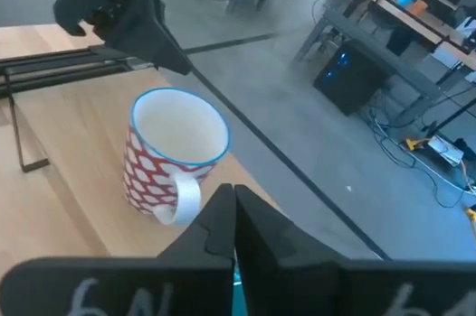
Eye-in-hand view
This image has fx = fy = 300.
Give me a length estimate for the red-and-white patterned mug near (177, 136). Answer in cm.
12.0
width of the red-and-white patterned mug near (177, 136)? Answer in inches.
2.7
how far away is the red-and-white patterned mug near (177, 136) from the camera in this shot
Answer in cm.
25.5
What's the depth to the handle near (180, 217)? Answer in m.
0.217
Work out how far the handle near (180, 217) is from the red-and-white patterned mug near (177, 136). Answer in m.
0.072
